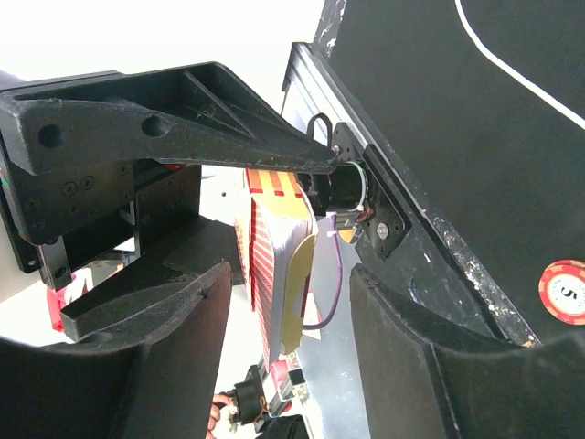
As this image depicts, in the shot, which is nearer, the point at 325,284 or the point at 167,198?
the point at 167,198

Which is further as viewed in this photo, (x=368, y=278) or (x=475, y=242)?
(x=475, y=242)

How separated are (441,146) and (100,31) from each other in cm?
50.3

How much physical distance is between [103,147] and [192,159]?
0.103 feet

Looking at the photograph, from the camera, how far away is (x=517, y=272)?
28.1 centimetres

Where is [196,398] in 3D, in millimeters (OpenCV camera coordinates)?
(-26, 48, 97)

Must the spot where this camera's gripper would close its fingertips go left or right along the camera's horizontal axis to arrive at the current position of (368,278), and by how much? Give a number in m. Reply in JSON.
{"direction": "right", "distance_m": 0.027}

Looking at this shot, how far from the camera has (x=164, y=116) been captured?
0.425 feet

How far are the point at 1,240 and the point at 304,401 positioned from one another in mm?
734

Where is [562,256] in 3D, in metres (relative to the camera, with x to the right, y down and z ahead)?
(0.189, 0.023, 0.249)

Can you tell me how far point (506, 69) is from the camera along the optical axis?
0.275 meters

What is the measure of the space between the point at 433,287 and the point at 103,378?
0.372 metres

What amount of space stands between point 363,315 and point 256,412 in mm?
992

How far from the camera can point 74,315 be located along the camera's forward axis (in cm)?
15.6

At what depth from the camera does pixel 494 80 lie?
0.286 meters

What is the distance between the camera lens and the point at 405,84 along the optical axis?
38.3 cm

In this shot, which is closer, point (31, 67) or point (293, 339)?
point (293, 339)

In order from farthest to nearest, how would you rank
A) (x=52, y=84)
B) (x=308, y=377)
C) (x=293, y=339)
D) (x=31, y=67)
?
(x=308, y=377), (x=31, y=67), (x=293, y=339), (x=52, y=84)

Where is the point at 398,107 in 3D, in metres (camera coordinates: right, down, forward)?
(0.118, -0.128, 0.396)

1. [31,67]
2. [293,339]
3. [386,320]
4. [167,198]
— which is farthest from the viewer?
[31,67]

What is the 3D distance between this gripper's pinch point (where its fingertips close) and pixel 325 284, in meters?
0.471

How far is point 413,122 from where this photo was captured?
37.7cm

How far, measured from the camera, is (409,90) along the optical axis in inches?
14.83

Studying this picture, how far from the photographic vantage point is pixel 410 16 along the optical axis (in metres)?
0.365

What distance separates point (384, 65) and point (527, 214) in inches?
9.37

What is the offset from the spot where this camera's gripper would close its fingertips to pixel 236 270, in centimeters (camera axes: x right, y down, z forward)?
(-2.8, 0.5, 3.7)

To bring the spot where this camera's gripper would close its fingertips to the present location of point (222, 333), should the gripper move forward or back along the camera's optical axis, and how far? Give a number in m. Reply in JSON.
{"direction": "back", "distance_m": 0.019}
